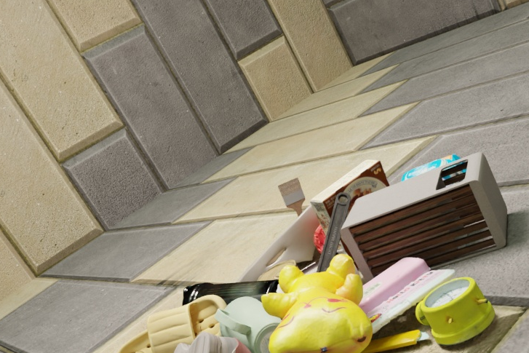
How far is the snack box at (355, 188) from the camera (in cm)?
118.1
